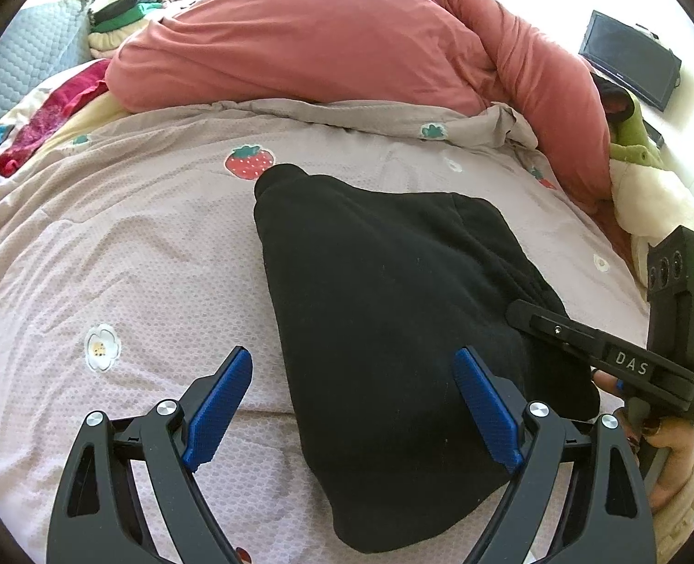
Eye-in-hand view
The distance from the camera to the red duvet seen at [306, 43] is 0.28 m.
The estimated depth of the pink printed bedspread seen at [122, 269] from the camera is 0.18 m.
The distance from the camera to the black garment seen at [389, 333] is 0.13 m.
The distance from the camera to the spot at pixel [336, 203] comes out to 0.18 m.
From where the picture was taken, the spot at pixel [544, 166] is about 0.41 m away.
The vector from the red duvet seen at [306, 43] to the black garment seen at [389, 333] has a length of 0.39 m.
